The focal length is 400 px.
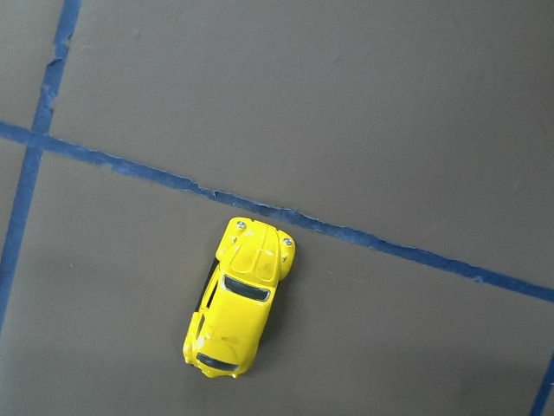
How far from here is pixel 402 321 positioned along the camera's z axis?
288 millimetres

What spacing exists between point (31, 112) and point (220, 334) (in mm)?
177

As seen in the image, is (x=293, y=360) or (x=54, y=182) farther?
(x=293, y=360)

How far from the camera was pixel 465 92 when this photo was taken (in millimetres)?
271

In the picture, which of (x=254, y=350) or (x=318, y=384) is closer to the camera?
(x=254, y=350)

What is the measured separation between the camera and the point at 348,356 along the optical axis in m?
0.287

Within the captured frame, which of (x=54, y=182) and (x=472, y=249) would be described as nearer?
(x=54, y=182)

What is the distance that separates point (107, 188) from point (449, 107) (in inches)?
9.12

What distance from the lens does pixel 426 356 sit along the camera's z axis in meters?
0.293

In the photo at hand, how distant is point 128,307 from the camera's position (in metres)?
0.267

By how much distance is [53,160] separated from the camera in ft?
0.825

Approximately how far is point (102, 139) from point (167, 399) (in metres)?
0.180

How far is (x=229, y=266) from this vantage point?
242mm

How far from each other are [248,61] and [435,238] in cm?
17.5

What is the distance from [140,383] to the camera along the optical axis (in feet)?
0.902

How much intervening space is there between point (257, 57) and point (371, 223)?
133 millimetres

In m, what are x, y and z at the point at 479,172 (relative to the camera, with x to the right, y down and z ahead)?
(0.140, -0.027, 0.279)

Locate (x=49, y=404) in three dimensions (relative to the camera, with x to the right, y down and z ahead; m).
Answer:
(-0.154, 0.131, 0.271)

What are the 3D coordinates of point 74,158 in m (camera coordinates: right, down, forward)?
(-0.127, -0.033, 0.253)

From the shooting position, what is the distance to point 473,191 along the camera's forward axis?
28.1 cm

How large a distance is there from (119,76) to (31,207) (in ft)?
0.327
